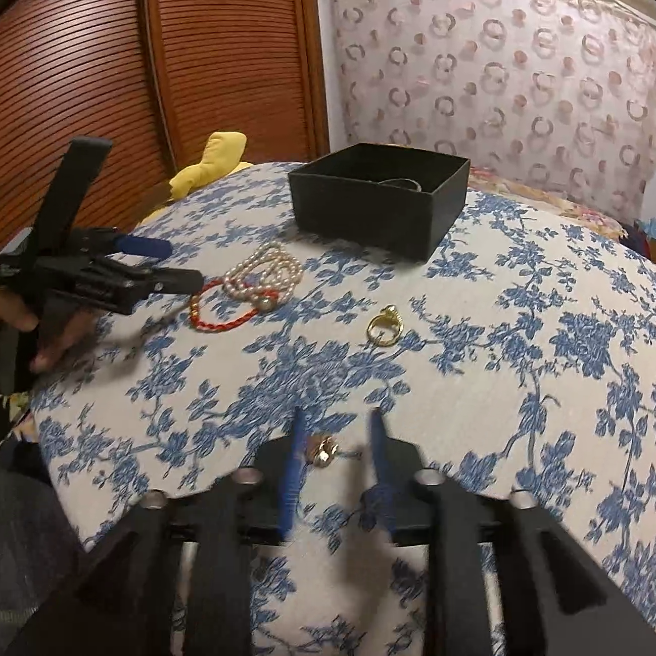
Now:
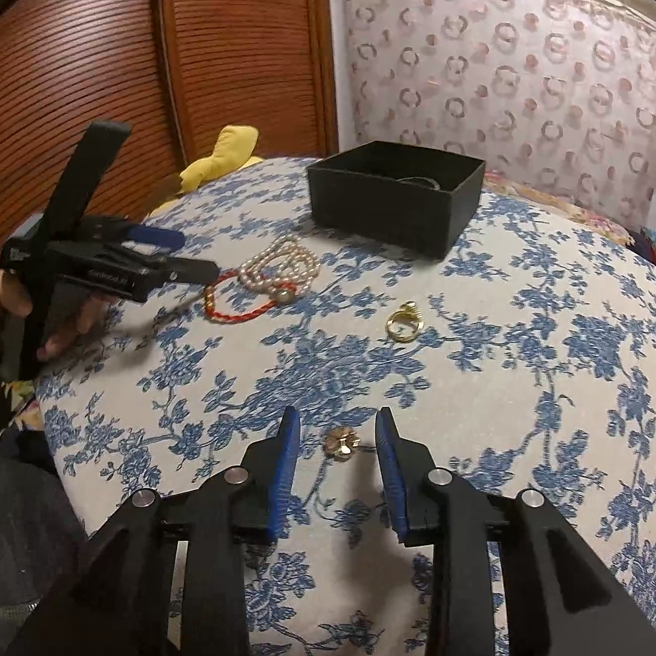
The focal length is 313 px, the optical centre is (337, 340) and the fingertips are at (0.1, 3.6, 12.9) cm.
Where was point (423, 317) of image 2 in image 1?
[404, 321]
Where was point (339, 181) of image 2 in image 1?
[325, 186]
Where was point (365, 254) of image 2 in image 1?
[347, 259]
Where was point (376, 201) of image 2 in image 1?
[357, 205]
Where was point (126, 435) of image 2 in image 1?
[115, 444]
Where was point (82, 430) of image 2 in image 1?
[75, 440]
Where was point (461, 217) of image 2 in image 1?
[445, 217]
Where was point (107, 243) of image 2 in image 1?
[94, 256]
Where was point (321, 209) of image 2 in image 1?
[305, 214]
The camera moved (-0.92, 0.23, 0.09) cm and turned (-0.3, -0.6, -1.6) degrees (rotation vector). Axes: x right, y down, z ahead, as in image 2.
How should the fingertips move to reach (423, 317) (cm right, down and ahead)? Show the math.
In image 1: (404, 321)
Lens distortion: too large to triangulate
Depth by eye ~ 18.5 cm
Right of the camera ~ 5.3 cm
Down from the camera ~ -1.4 cm
Offset = (right, down, depth) - fingertips = (5.3, -1.4, 18.5) - (0.1, 3.6, 12.9) = (5.2, -5.0, 5.6) cm
Between the fingers? no
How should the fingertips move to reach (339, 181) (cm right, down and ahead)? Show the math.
In image 1: (325, 186)
Lens distortion: too large to triangulate
Depth by eye ~ 22.6 cm
Right of the camera ~ 0.2 cm
Down from the camera ~ -12.7 cm
Offset = (right, down, depth) - fingertips = (0.2, -12.7, 22.6) - (0.1, 3.6, 12.9) = (0.1, -16.3, 9.7) cm
Between the fingers? no
